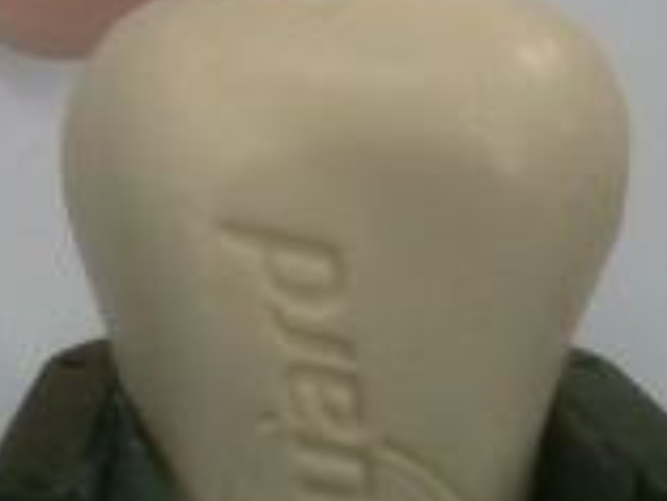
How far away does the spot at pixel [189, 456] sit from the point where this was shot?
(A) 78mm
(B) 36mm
(A)
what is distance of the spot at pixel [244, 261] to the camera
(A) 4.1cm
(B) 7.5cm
(B)
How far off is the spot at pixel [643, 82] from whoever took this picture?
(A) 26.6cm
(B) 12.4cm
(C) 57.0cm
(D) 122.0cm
(A)
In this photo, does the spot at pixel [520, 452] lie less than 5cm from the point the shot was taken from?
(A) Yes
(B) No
(B)
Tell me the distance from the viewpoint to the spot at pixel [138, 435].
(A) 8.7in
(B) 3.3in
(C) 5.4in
(B)
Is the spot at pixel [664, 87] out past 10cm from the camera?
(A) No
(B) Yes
(B)
